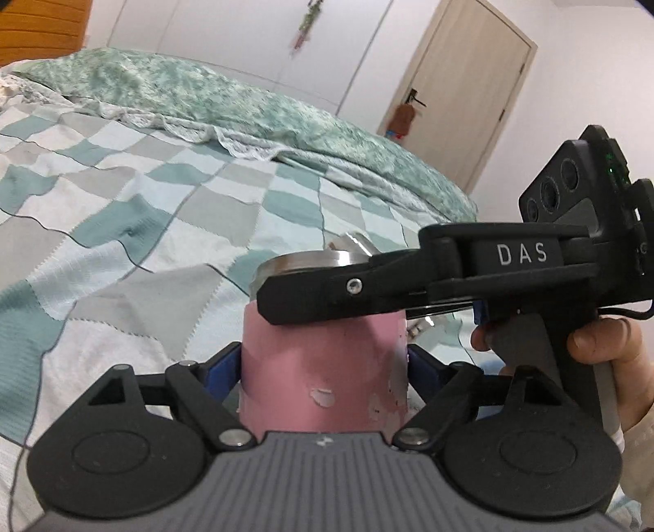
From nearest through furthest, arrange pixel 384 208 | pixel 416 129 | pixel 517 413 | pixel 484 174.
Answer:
1. pixel 517 413
2. pixel 384 208
3. pixel 416 129
4. pixel 484 174

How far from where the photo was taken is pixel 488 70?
1665 mm

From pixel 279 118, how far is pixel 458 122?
1.70 m

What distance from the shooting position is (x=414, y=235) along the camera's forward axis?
66.7cm

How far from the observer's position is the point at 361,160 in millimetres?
805

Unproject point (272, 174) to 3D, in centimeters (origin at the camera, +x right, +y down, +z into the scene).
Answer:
(-11.0, -20.0, 59.5)

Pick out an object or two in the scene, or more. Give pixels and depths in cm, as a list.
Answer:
- green blanket [245,102]: 76.2 cm
- pink cup [323,368]: 10.8 cm

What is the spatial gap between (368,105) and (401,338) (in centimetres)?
200.9

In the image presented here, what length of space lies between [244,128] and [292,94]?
1213 millimetres

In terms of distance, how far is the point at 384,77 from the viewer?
1673 millimetres

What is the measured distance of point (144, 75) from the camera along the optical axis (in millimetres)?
664

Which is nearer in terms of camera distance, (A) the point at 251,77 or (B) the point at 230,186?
(B) the point at 230,186

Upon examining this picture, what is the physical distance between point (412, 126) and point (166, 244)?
2032 mm

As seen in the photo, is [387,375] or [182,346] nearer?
[387,375]

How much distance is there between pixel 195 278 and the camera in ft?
0.79

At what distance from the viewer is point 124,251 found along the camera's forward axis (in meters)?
0.23

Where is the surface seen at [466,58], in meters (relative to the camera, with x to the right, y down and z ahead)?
(1.005, -1.533, 1.614)

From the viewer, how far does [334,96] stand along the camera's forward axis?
1.72 meters
